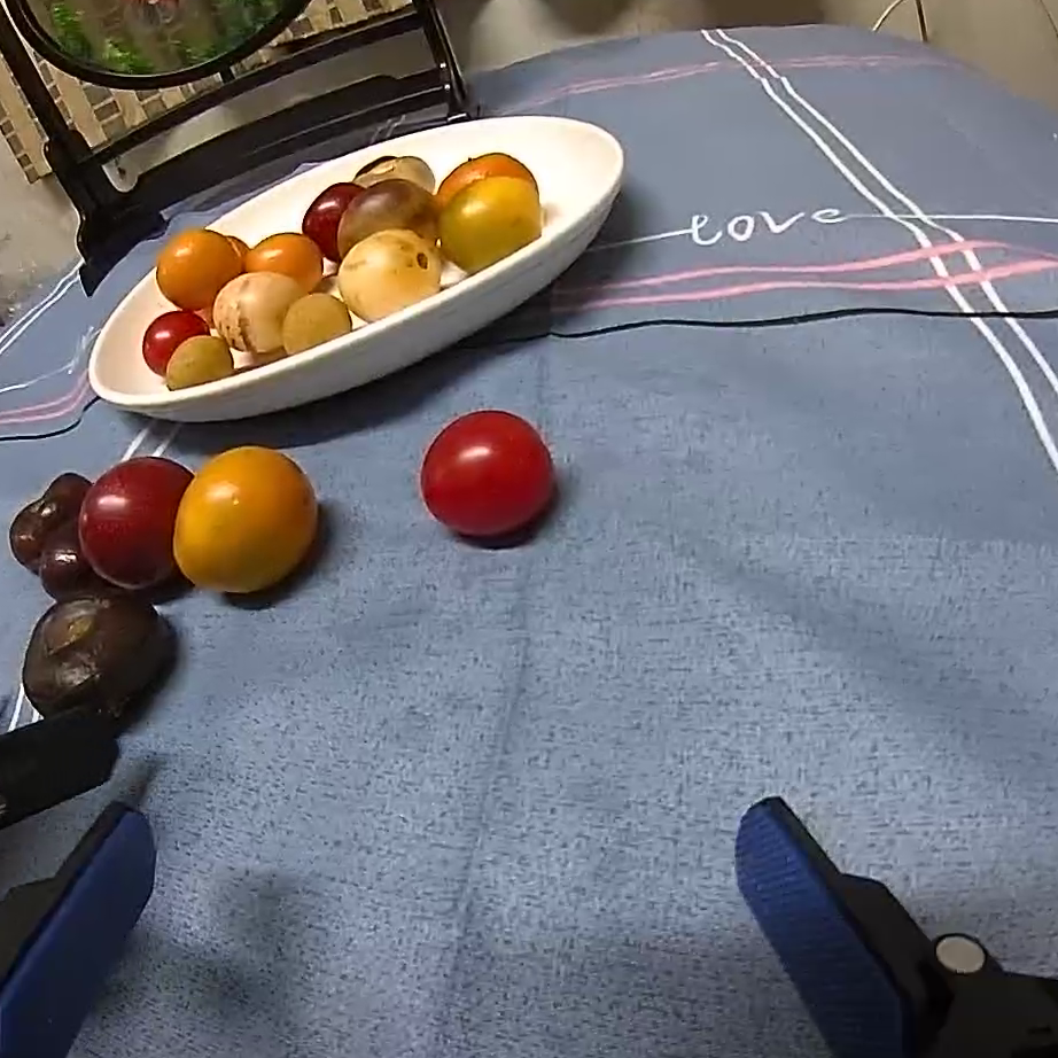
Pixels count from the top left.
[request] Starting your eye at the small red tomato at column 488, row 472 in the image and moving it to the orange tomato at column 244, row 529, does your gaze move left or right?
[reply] Left
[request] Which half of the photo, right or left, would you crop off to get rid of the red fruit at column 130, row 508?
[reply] Left
